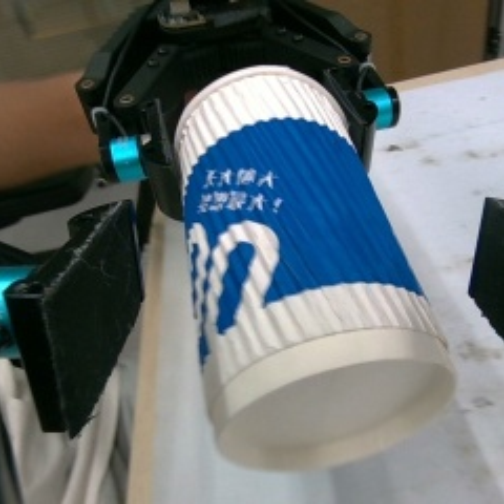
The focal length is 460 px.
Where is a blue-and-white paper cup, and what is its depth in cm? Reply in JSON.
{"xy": [328, 370], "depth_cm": 8.7}
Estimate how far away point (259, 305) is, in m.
0.096
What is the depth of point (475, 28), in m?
1.812
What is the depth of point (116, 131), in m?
0.166
